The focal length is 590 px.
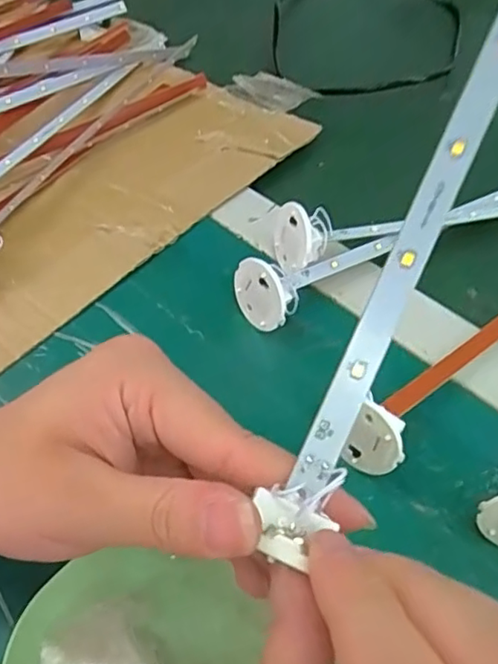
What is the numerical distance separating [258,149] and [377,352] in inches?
11.98

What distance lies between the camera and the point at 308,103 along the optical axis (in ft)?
1.65

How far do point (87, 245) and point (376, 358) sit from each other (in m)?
0.25

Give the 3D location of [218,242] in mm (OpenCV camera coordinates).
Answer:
(-23, -52, 384)

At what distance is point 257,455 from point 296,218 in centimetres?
20.8

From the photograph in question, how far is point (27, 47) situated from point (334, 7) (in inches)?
11.62

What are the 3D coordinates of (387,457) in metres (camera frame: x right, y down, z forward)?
(0.058, 0.057, 0.270)

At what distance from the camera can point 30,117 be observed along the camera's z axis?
1.447 ft

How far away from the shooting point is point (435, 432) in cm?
30.5

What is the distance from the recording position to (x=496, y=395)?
1.067 feet

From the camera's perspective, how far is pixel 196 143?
1.478 feet

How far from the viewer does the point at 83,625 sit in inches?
8.51

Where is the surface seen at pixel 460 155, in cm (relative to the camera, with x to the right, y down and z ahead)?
(5.5, -4.6, 18.7)

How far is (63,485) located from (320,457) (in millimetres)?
70

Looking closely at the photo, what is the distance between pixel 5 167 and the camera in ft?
1.26

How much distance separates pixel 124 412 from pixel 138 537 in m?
0.04

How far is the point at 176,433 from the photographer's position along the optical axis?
16.5 cm

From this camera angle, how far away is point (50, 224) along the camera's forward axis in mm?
385
